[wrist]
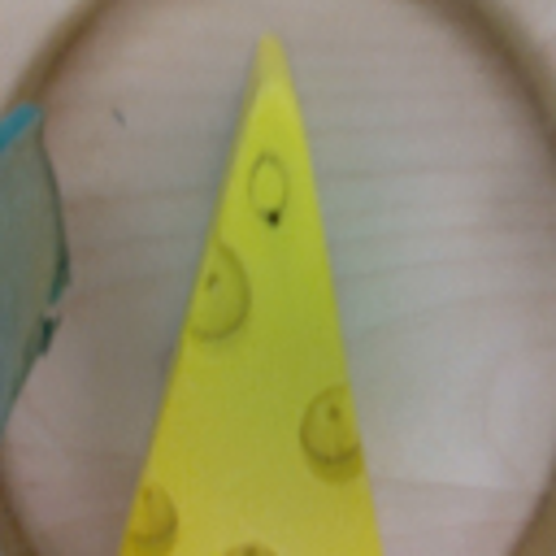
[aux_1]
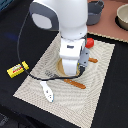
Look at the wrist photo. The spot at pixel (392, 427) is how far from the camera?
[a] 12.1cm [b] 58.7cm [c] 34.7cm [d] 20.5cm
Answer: [a] 12.1cm
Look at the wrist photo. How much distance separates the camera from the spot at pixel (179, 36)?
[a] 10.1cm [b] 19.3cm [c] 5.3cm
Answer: [a] 10.1cm
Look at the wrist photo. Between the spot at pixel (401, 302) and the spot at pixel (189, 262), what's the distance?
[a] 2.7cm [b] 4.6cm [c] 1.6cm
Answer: [b] 4.6cm
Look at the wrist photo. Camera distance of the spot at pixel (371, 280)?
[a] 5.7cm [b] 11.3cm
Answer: [b] 11.3cm
